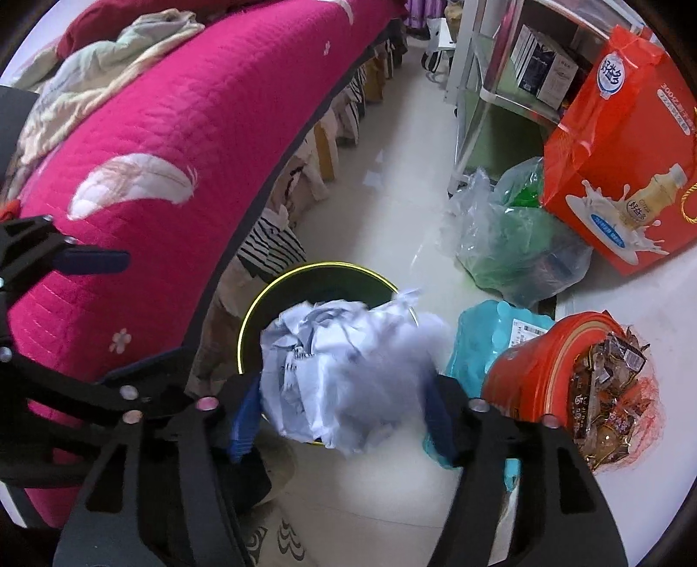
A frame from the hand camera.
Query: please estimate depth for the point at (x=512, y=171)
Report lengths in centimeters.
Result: 43.1 cm
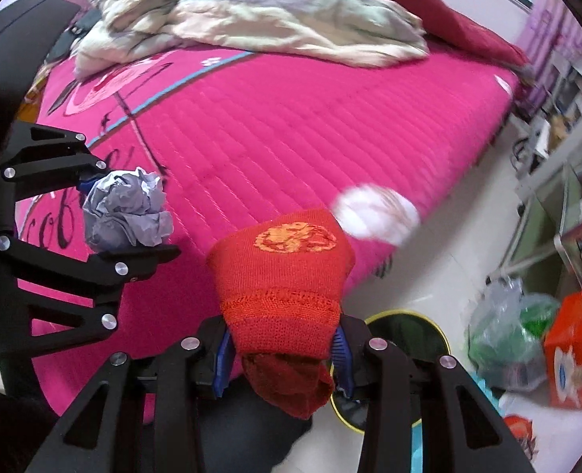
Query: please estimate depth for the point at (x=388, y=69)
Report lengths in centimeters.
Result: 28.2 cm
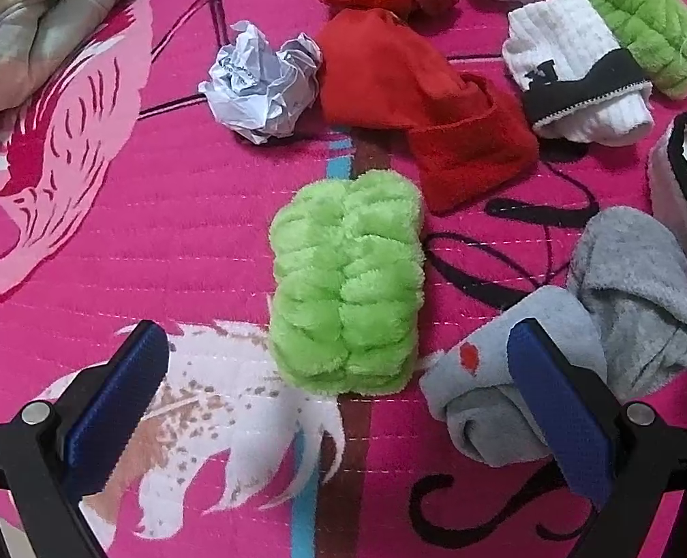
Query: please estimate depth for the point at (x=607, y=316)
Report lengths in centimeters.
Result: 14.5 cm
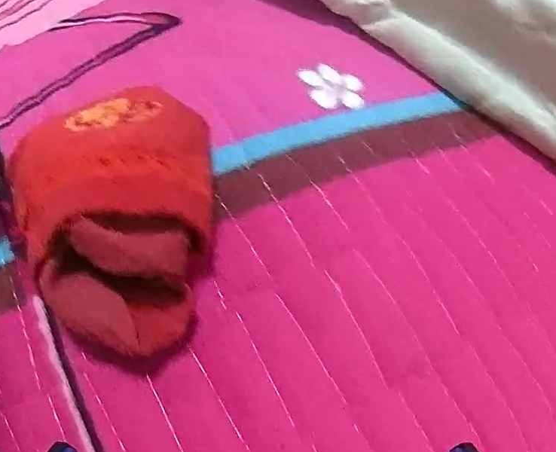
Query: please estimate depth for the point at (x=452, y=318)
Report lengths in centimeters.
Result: 16.2 cm
